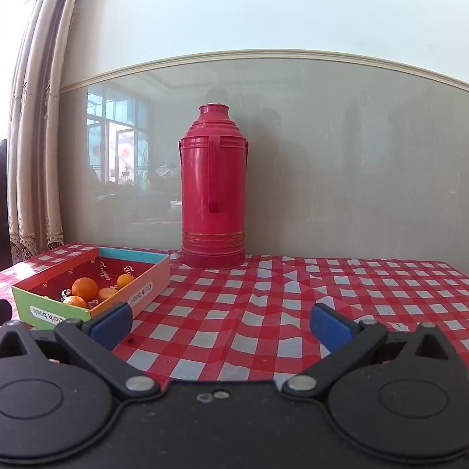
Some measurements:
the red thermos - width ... 14.3cm
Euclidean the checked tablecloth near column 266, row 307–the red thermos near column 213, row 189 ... 25.6cm
